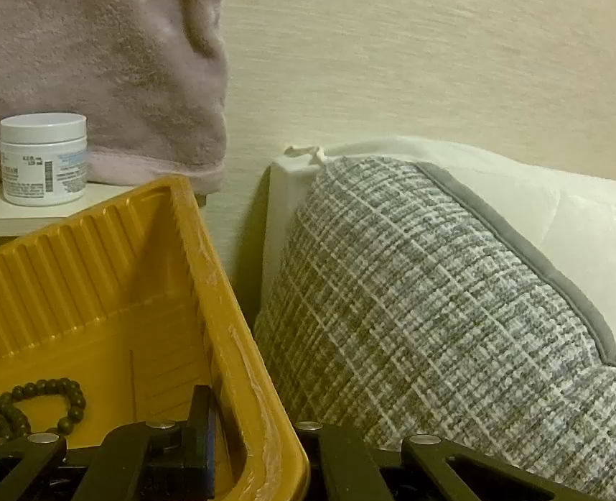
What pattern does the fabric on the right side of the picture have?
It has a woven grey and white pattern crossed by pale lines, like a check.
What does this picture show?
A yellow plastic bin with a dark beaded bracelet inside sits beside a grey and white cushion, with a white jar and a pinkish cloth behind it.
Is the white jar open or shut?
Shut, with its lid on
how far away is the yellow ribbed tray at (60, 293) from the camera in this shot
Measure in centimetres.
30.7 centimetres.
